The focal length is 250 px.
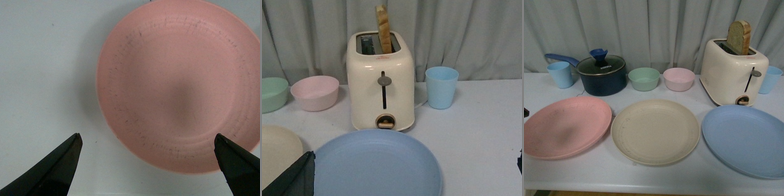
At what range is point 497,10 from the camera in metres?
0.616

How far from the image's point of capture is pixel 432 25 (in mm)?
626

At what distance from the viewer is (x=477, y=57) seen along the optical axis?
68.0 cm

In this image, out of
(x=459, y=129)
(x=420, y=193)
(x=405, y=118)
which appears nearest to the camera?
(x=420, y=193)

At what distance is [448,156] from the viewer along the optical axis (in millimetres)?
472

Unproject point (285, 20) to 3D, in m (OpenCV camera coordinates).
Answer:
(-0.258, -0.186, 0.595)

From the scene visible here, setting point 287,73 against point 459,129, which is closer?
point 459,129

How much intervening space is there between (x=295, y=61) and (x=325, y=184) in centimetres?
37.6

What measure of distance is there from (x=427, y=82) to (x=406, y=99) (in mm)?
122

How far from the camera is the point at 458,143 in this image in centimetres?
50.3

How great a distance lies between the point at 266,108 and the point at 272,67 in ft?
0.426

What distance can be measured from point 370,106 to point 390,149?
91mm

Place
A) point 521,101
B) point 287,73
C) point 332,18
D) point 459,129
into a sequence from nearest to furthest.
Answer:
point 459,129 < point 332,18 < point 521,101 < point 287,73

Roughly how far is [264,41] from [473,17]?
1.715ft

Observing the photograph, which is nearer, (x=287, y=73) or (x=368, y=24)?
(x=368, y=24)

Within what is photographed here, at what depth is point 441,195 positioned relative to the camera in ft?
1.301

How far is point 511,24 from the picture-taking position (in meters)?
0.627

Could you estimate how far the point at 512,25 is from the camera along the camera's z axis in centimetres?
62.9

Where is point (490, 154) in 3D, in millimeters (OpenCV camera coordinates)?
(186, 106, 476)

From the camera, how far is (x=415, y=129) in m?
0.544

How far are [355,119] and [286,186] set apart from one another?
0.431 meters

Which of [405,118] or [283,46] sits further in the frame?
[283,46]

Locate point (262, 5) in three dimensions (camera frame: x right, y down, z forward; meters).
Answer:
(-0.310, -0.220, 0.586)
